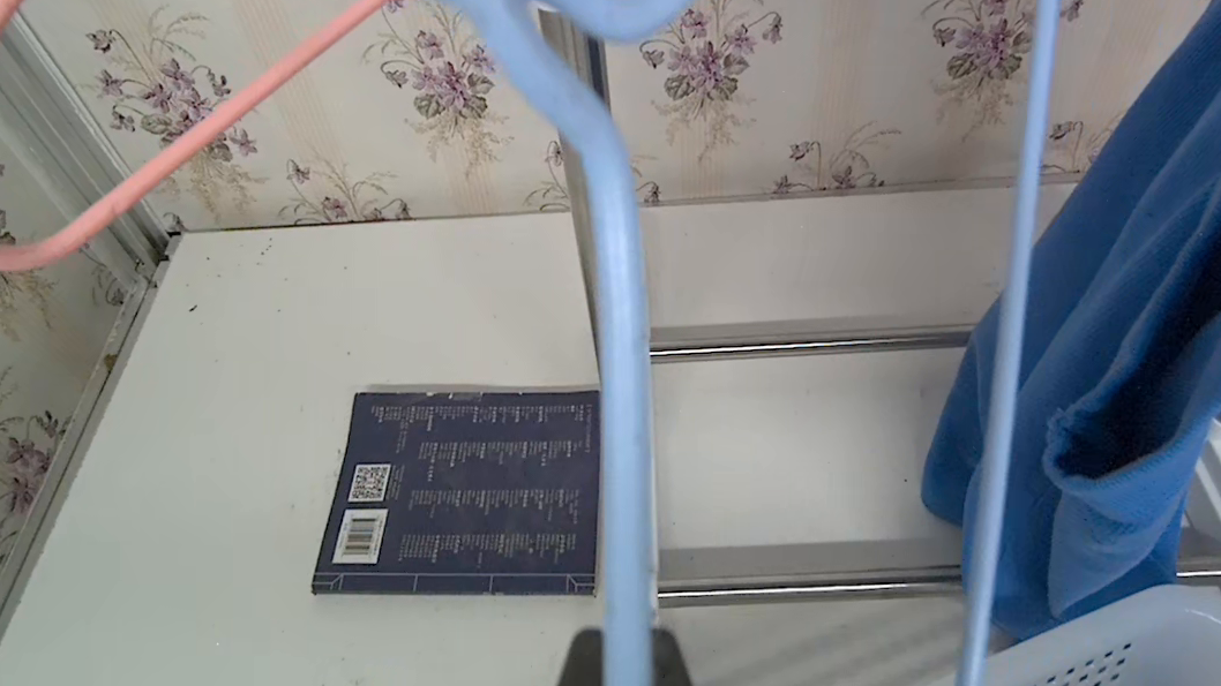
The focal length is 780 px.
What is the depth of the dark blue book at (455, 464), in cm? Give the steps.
Actual size ≈ 12.9 cm
Opposite edges: (455, 392), (455, 594)
Size in the image = 594 − 392 = 202 px
Distance = focal length × actual size ÷ size in the image = 780 × 12.9 ÷ 202 = 49.8 cm
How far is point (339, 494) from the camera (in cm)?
53.3
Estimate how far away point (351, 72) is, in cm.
63.3
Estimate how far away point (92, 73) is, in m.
0.627
